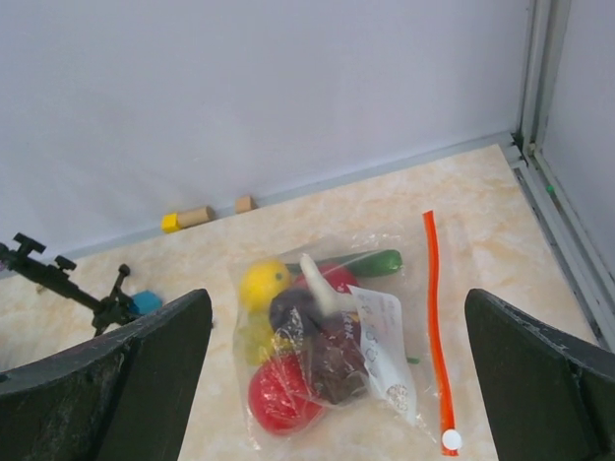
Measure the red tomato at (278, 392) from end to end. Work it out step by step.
Physical size ≈ 7.2 cm
Endpoints: (263, 364), (298, 431)
Apparent size = √((298 − 263)² + (431 − 364)²) = 76 px
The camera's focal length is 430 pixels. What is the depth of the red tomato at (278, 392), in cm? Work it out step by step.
Depth = focal length × physical size / apparent size = 430 × 7.2 / 76 = 40.7 cm
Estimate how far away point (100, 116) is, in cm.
51.6
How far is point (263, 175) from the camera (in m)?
0.638
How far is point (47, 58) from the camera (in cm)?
44.6
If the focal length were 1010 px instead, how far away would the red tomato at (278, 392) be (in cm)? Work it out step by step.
Depth = focal length × physical size / apparent size = 1010 × 7.2 / 76 = 95.7 cm
